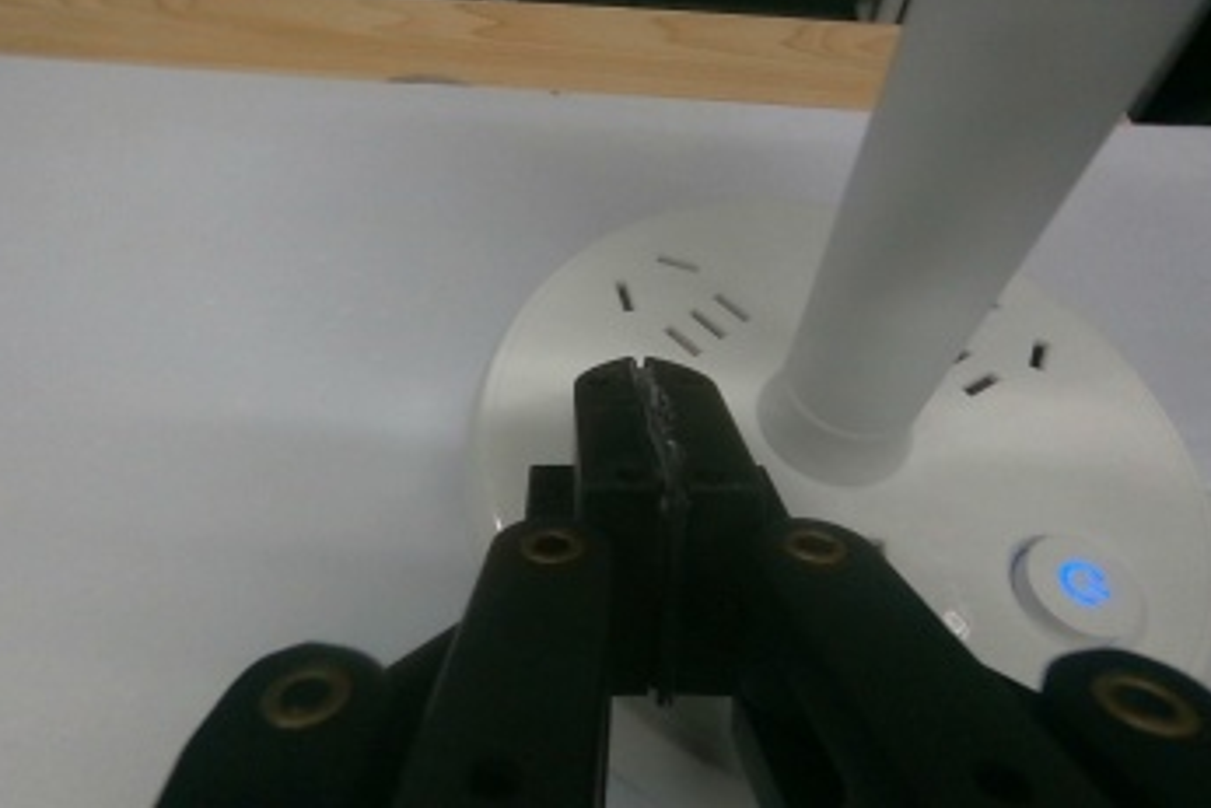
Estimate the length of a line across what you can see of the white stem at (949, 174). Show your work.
Physical span: about 2.2 cm
Edges: (874, 122), (1038, 235)
Span in the image = sqrt((1038 - 874)^2 + (235 - 122)^2) = 199 px
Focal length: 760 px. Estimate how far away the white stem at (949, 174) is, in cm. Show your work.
Distance from the camera = focal length * physical span / span in the image = 760 * 2.2 / 199 = 8.4 cm
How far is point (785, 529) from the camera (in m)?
0.074
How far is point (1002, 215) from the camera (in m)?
0.082
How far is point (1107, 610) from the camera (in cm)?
10.6
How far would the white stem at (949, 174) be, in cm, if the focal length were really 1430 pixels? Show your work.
Distance from the camera = focal length * physical span / span in the image = 1430 * 2.2 / 199 = 15.8 cm
